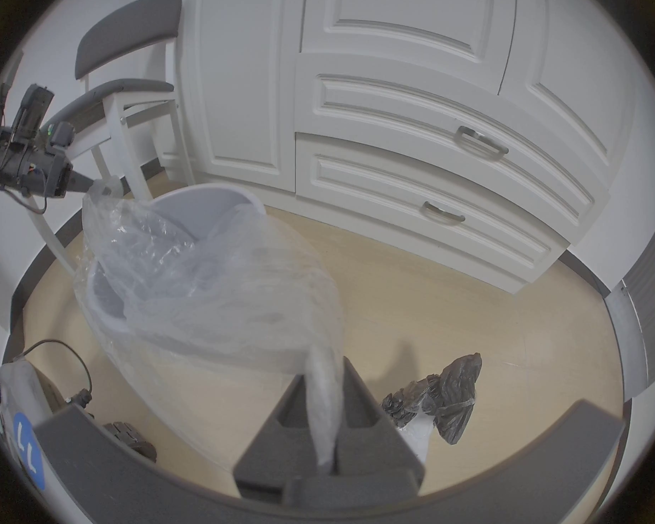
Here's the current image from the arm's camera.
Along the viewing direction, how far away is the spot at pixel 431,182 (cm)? 35.9 centimetres.
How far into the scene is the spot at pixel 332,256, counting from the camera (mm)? 490 millimetres.
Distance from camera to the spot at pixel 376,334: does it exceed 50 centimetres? No.
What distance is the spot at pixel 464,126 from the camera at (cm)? 24.5 centimetres.
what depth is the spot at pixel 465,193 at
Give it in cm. 34.1 centimetres.
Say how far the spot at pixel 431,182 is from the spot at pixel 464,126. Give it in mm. 137 millimetres.
